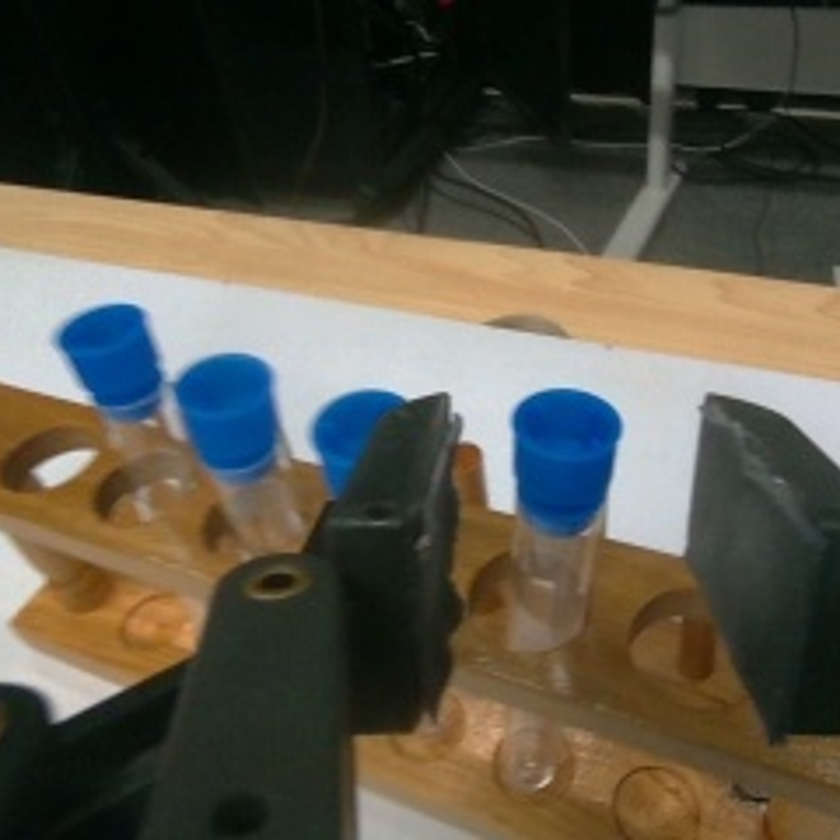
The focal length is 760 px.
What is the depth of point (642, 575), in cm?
13.9
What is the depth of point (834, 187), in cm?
167.5
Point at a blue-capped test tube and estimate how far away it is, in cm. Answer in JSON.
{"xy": [225, 386], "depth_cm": 12.9}
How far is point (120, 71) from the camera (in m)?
1.410
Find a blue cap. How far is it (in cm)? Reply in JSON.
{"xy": [565, 421], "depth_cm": 11.7}
